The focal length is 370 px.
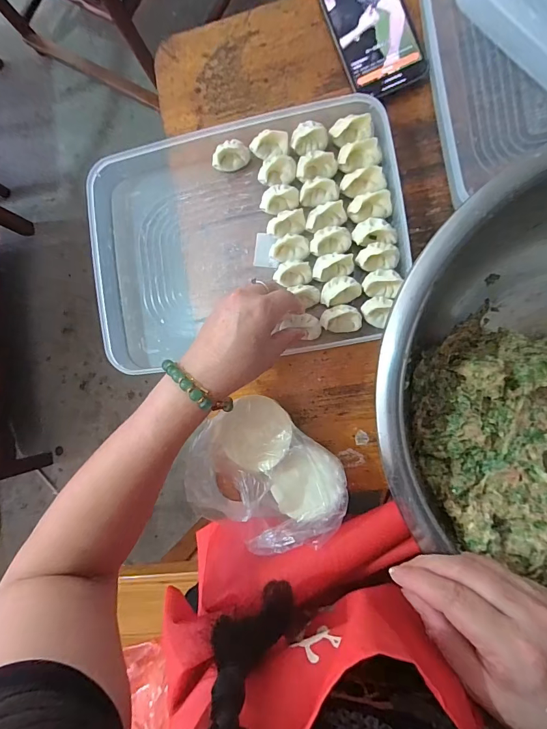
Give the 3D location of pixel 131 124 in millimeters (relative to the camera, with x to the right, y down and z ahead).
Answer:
(-419, -710, 1088)

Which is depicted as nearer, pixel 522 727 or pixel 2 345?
pixel 522 727

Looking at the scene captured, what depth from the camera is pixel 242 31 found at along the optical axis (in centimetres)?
43.9

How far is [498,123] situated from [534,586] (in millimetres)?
426

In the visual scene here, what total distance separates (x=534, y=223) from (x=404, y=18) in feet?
0.882

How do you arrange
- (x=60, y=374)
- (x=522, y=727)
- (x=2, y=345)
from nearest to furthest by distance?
(x=522, y=727) → (x=2, y=345) → (x=60, y=374)

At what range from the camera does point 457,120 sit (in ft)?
1.280

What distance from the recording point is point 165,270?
44.6 centimetres

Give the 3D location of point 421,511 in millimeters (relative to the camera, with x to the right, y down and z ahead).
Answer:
(109, 109, 272)

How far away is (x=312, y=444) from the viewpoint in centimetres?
36.1

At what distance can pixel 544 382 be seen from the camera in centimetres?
31.3

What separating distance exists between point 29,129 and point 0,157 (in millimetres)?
124

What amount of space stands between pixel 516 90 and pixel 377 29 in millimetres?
161

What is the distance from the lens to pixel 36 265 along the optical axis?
3.487 feet

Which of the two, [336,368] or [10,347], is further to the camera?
[10,347]

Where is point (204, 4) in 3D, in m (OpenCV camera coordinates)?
(-0.204, -1.057, 1.081)

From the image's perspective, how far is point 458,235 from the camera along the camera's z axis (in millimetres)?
258

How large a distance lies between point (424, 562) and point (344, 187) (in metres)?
0.356

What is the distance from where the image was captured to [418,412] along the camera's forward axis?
0.338 m

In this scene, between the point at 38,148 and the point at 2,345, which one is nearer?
the point at 2,345

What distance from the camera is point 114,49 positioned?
3.503ft

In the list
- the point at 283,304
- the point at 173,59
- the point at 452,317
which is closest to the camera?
the point at 283,304

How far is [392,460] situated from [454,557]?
0.234 feet
